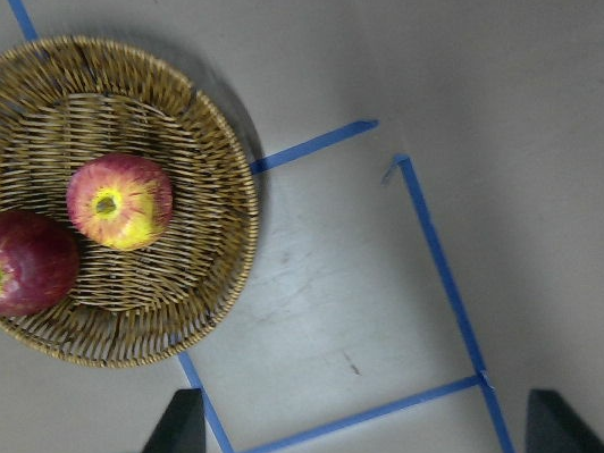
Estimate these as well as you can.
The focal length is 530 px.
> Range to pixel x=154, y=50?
In camera coordinates, pixel x=154, y=50 has a depth of 40.6cm.
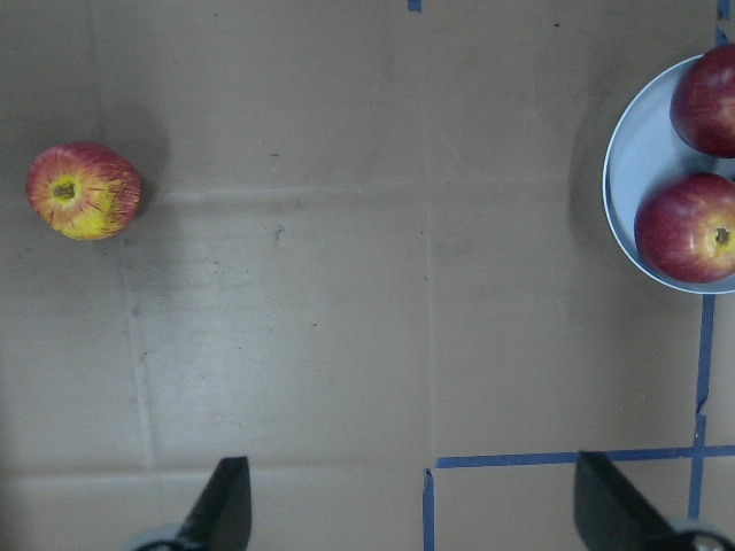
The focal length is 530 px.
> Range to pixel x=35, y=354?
In camera coordinates, pixel x=35, y=354 has a depth of 44.9cm.
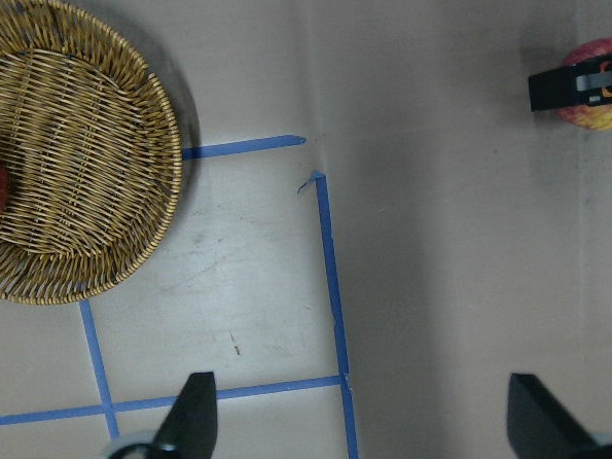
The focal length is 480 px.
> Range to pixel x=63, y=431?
In camera coordinates, pixel x=63, y=431 has a depth of 47.6cm.
